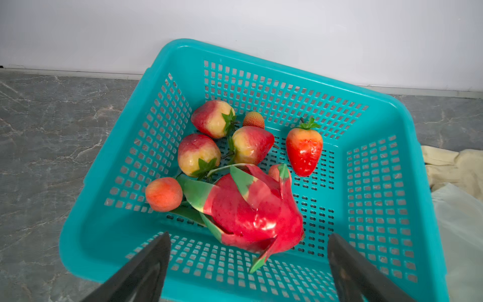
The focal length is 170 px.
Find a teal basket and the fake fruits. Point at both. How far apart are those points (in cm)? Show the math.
Teal basket: pixel (263, 63), depth: about 23.5 cm
Fake fruits: pixel (252, 146), depth: about 24.0 cm
Offset across the image: about 10.7 cm
Depth offset = 24.0 - 23.5 = 0.5 cm
Straight-line distance = sqrt(offset across the image^2 + depth offset^2) = sqrt(10.7^2 + 0.5^2) = 10.7 cm
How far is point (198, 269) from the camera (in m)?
0.160
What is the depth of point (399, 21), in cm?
28.6
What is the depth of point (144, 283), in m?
0.076
